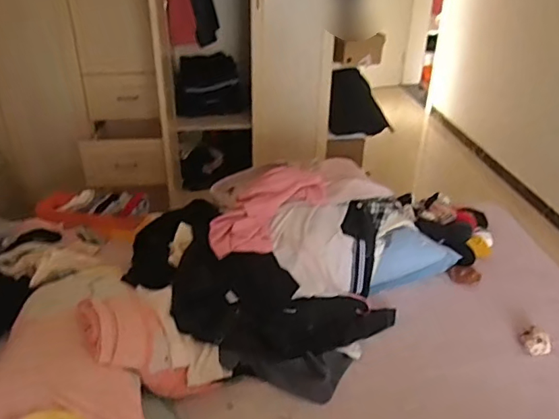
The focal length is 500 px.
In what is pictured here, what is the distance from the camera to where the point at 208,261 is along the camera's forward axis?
1.324m

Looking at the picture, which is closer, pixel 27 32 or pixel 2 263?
pixel 2 263

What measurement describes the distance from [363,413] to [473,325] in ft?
1.321

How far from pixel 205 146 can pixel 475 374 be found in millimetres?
2055

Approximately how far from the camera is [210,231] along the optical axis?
4.574ft

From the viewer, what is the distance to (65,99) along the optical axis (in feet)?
8.211

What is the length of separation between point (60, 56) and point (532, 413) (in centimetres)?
240.5

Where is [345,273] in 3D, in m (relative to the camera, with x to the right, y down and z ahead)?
(0.186, 0.181, 1.417)

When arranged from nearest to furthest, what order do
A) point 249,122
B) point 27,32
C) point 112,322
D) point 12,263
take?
point 112,322
point 12,263
point 27,32
point 249,122

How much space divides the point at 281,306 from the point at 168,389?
0.376m

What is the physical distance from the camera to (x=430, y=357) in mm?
1257

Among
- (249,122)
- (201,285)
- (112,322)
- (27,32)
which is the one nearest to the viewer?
(112,322)

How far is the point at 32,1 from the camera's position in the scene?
2319 mm

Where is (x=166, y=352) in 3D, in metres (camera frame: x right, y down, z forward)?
(-0.253, 0.320, 1.115)

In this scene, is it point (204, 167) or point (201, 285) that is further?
point (204, 167)

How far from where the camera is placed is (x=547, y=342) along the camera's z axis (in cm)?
128.9

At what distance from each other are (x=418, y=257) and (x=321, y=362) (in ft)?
1.637

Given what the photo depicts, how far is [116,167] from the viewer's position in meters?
2.374

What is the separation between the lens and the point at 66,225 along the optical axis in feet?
5.526

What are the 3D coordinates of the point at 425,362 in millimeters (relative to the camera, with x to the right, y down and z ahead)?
(359, 379, 1249)

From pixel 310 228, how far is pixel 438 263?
0.426m

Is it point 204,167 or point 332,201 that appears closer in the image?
point 332,201

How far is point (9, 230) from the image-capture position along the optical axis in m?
1.711
